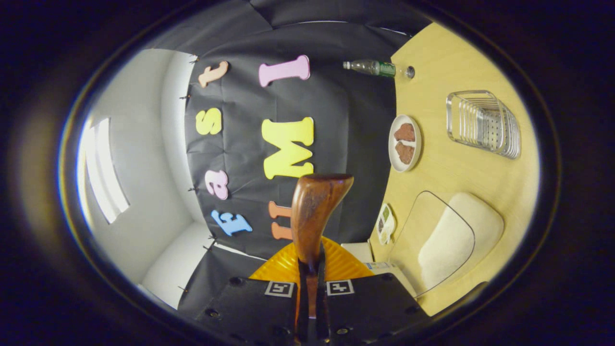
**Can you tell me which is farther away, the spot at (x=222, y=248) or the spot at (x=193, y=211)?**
Looks like the spot at (x=193, y=211).

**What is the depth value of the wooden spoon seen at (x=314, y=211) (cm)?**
I'd estimate 8.2 cm.

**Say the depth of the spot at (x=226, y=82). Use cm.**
Roughly 68.7 cm from the viewpoint.

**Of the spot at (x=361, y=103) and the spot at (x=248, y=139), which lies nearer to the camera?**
That would be the spot at (x=361, y=103).

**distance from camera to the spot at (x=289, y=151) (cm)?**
80.7 cm, roughly.

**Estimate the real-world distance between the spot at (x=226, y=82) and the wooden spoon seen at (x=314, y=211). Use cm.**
Just about 104.5 cm.

